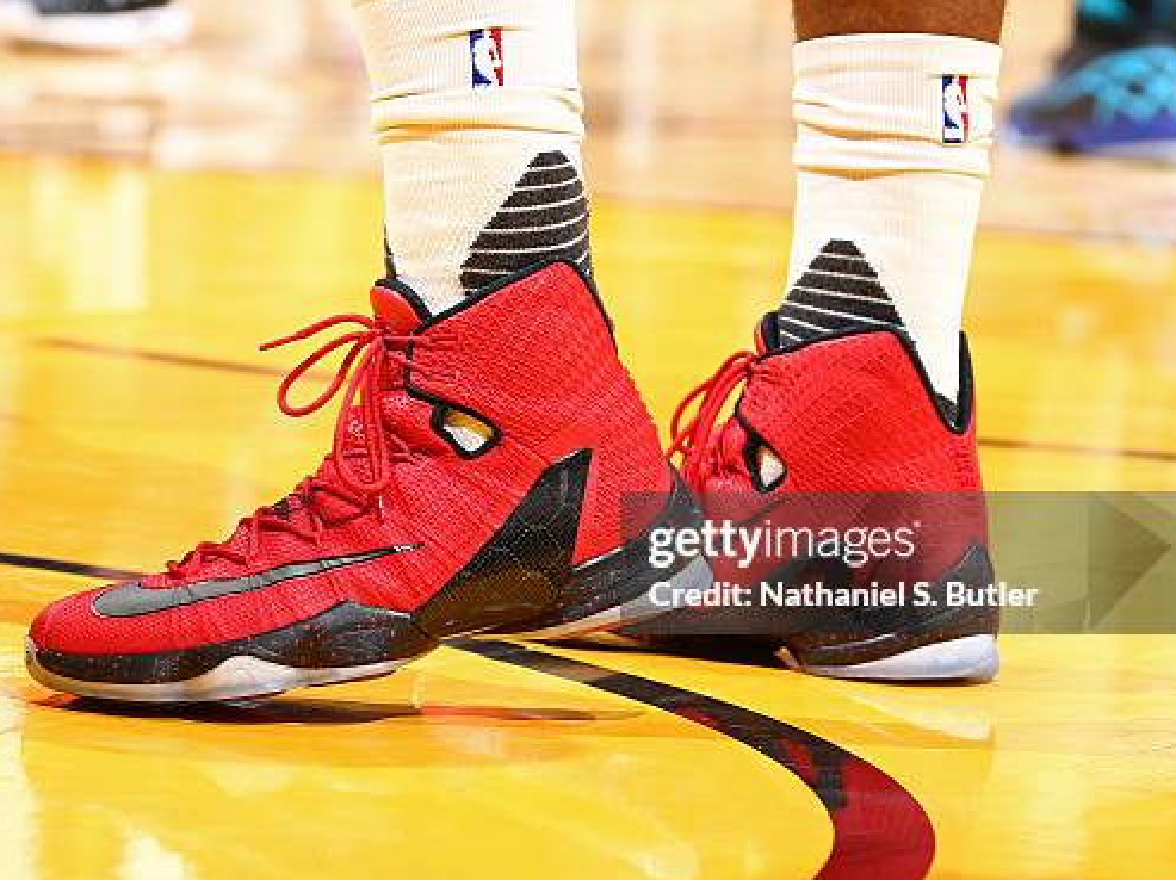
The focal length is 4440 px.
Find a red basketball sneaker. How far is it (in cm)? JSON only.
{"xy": [409, 511], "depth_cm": 216.1}
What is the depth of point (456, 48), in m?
2.154
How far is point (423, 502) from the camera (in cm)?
216.4
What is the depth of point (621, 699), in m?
2.182
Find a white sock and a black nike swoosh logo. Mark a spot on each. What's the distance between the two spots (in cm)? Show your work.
White sock: at (475, 110), depth ≈ 215.6 cm
Black nike swoosh logo: at (220, 587), depth ≈ 214.0 cm
Offset across the image ≈ 26.2 cm
Depth offset = 215.6 - 214.0 = 1.6 cm
Distance = √(offset across the image² + depth offset²) = √(26.2² + 1.6²) = 26.2 cm
